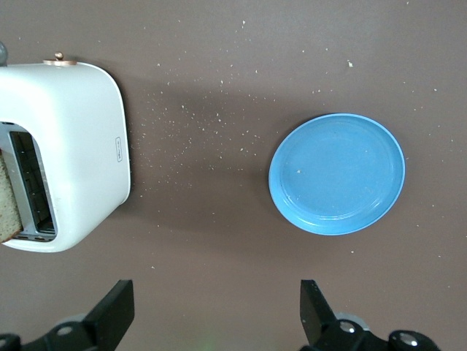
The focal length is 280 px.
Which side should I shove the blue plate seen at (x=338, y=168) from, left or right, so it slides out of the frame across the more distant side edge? right
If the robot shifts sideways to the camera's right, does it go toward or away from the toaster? away from
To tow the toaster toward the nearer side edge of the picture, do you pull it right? no
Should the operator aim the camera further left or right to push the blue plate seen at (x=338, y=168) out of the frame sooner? left
